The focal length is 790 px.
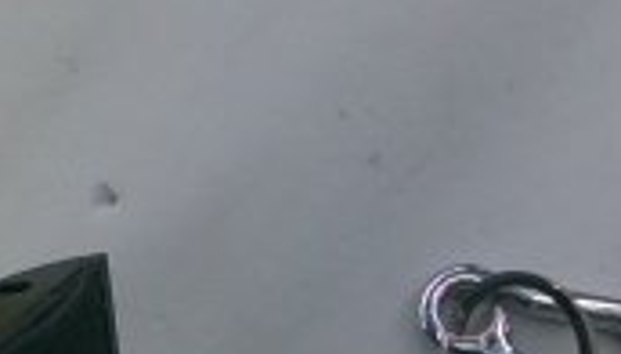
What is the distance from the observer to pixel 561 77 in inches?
6.38

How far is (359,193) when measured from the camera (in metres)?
0.165

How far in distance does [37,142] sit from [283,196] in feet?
0.192

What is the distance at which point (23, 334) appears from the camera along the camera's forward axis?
77 mm

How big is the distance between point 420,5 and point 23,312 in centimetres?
11.9

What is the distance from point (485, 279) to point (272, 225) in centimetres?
4.6

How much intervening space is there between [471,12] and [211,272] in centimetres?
7.9

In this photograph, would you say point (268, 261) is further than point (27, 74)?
No

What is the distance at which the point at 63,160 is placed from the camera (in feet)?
0.600

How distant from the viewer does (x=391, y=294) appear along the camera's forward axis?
0.157 m

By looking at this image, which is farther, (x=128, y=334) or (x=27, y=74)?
(x=27, y=74)

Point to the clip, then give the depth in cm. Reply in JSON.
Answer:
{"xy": [543, 344], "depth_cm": 14.7}

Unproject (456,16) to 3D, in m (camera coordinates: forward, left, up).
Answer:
(0.172, -0.032, 0.035)

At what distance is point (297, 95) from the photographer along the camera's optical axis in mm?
175

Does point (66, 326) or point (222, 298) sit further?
point (222, 298)

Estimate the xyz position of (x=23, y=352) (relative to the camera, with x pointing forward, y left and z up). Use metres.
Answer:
(0.076, 0.027, -0.017)

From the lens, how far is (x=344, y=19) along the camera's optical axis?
17.8 cm

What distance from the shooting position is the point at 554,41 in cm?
16.5
